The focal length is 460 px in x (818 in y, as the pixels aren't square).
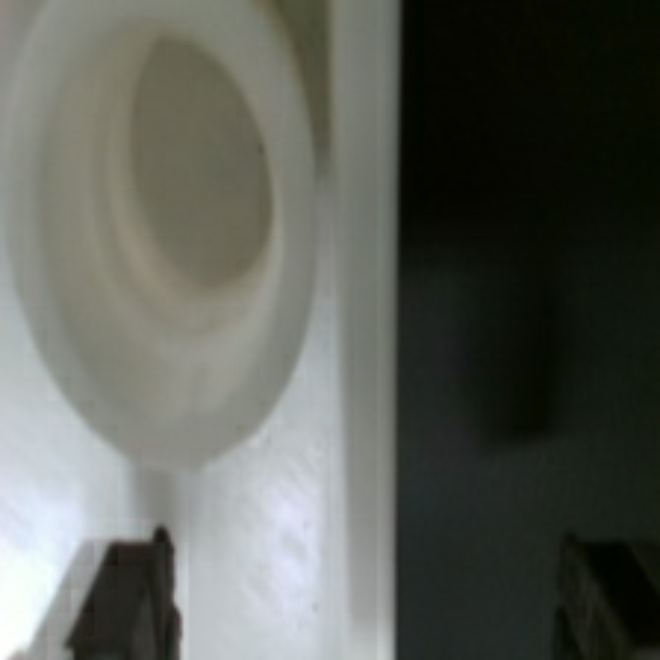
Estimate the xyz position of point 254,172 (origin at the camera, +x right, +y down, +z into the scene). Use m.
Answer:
(-0.015, -0.016, 0.085)

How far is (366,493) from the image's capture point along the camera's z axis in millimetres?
96

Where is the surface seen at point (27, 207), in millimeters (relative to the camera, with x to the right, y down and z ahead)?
(-49, -10, 74)

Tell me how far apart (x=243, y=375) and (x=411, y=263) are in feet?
0.11

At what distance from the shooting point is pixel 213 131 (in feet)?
0.27

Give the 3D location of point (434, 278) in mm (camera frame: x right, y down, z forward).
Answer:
(20, -5, 91)

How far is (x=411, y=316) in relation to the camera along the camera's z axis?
0.09 m

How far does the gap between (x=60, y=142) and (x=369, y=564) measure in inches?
2.88

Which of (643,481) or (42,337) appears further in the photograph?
(643,481)

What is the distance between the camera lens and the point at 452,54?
83 mm

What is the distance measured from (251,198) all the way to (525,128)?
0.168ft

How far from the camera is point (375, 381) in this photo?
91 mm

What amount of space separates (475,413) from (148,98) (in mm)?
72

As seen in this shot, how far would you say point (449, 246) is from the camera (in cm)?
9.0

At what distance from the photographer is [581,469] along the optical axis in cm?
10.4

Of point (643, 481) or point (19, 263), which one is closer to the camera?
point (19, 263)

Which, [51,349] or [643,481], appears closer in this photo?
[51,349]

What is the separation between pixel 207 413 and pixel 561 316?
0.07 metres

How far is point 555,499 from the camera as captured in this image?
105 mm

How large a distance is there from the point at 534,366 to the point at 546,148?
0.03 meters

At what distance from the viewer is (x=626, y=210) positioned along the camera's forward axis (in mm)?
91
